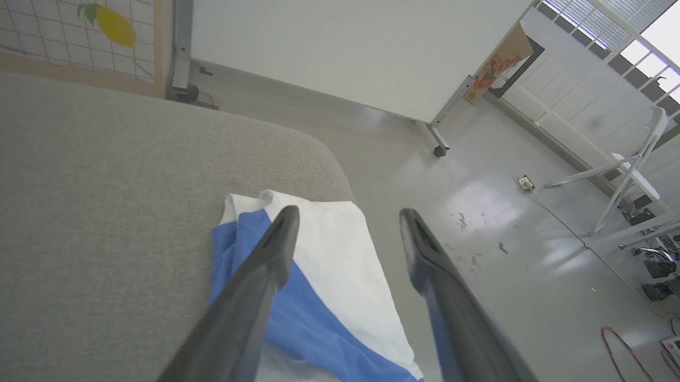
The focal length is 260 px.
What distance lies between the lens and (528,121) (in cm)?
263.9

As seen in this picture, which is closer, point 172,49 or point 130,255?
point 130,255

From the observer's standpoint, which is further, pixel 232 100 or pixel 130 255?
pixel 232 100

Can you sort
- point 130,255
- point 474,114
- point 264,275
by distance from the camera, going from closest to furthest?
point 264,275 < point 130,255 < point 474,114

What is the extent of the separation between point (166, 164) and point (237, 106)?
770 millimetres

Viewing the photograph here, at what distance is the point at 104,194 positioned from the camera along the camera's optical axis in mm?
219

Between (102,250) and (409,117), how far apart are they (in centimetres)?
133.8

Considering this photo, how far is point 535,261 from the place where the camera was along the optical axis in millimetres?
1225

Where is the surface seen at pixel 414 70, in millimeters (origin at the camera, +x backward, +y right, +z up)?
(-1122, 318, 518)

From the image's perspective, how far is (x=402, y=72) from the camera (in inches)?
44.20

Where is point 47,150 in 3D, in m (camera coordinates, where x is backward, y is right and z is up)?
(-0.219, -0.259, 0.035)

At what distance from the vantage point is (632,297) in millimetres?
1446

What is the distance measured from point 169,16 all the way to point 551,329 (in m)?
1.661

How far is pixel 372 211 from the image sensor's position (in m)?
0.930

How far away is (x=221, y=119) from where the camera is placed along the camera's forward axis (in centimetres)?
36.1

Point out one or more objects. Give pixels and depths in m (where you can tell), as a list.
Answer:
- floor [477, 212]: 1.265 m
- white folding chair [632, 164]: 1.615 m
- orange cable [605, 342]

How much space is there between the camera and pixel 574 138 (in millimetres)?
2524

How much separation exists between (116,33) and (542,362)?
5.244ft
